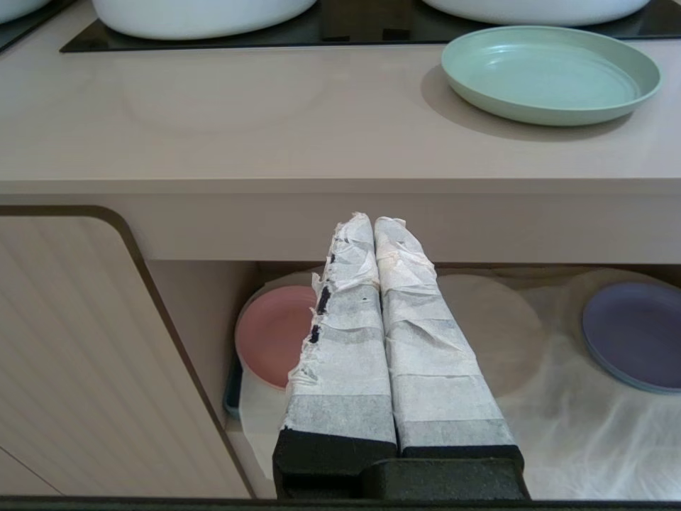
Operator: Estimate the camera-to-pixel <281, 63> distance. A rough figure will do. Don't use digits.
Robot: fifty-one centimetres
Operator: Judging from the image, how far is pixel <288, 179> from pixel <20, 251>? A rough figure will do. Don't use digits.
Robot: twenty-six centimetres
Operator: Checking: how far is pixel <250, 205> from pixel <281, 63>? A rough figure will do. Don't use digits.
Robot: twenty-two centimetres
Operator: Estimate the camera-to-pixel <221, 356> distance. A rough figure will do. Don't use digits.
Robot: sixty-seven centimetres
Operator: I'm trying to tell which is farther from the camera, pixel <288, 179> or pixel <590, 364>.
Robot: pixel <590, 364>
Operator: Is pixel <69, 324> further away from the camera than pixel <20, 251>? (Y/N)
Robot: Y
